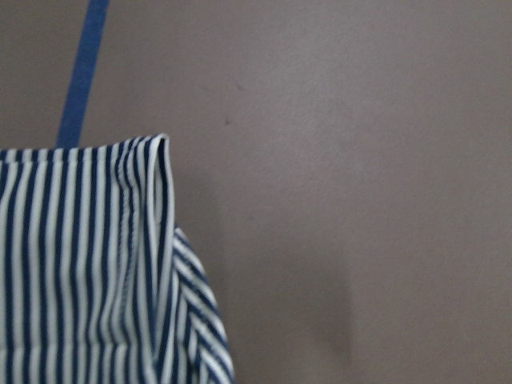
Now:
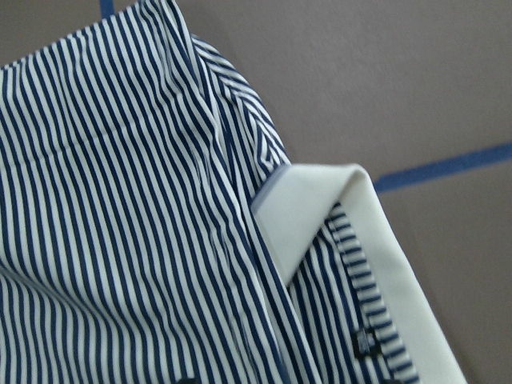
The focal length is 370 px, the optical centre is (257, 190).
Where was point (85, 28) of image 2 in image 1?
[25, 156]
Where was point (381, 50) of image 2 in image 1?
[393, 348]
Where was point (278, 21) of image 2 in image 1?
[289, 253]
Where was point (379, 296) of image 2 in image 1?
out of view
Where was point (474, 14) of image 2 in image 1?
[500, 338]
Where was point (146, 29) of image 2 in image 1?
[115, 204]
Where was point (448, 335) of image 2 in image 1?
out of view
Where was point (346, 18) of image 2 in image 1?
[369, 284]
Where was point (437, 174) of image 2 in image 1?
out of view
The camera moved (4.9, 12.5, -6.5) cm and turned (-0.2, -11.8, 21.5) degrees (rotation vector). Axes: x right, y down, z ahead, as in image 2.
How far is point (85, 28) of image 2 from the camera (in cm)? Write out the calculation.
In image 1: (25, 156)
Lens distortion: small
Corrected for the turn = (25, 156) rotated by (0.2, 11.8, -21.5) degrees = (122, 224)
Shift in y = 224 − 28 = 196 px
Pixels from centre = 224 − 190 = 34 px
Depth = (focal length × move down − pixels from centre × move ahead) / shift = (370 × 12.5 − 34 × (-6.5)) / 196 = (4625 − (-221)) / 196 = 4846 / 196 = 24.7 cm
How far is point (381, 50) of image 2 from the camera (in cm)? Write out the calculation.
In image 1: (393, 348)
Lens distortion: small
Corrected for the turn = (393, 348) rotated by (0.2, 11.8, -21.5) degrees = (543, 282)
Shift in y = 282 − 50 = 232 px
Pixels from centre = 282 − 190 = 92 px
Depth = (focal length × move down − pixels from centre × move ahead) / shift = (370 × 12.5 − 92 × (-6.5)) / 232 = (4625 − (-598)) / 232 = 5223 / 232 = 22.5 cm
